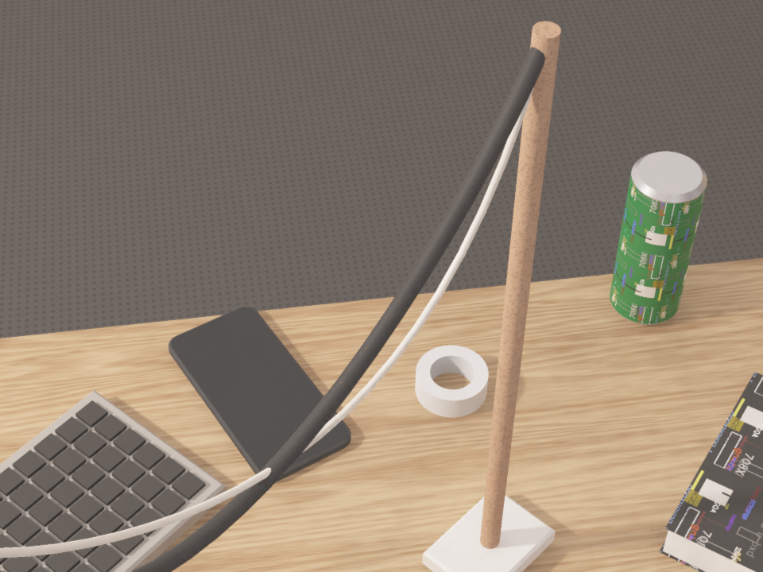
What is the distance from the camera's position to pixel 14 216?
216.1 centimetres

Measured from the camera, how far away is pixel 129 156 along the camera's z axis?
2254mm

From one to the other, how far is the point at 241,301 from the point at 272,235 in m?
0.136

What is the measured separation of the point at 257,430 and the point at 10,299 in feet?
3.619

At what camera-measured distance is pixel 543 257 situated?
2114 millimetres

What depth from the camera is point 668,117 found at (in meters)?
2.330

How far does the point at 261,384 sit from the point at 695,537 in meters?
0.322

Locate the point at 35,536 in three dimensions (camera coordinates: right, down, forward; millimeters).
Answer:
(-226, 164, 964)

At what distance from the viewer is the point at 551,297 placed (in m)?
1.136

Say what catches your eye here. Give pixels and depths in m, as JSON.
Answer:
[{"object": "phone", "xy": [253, 388], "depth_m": 1.060}]

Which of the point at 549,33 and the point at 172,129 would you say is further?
the point at 172,129

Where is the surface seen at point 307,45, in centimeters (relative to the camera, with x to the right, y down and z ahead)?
(-12.3, -39.9, 245.0)

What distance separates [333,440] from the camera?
1.028 metres

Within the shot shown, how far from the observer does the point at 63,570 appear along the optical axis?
3.092 ft

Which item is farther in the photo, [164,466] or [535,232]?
[164,466]

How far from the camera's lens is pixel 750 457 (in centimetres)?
99.6

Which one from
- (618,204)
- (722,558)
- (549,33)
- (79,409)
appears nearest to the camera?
(549,33)

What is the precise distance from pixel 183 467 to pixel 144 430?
4.6 centimetres
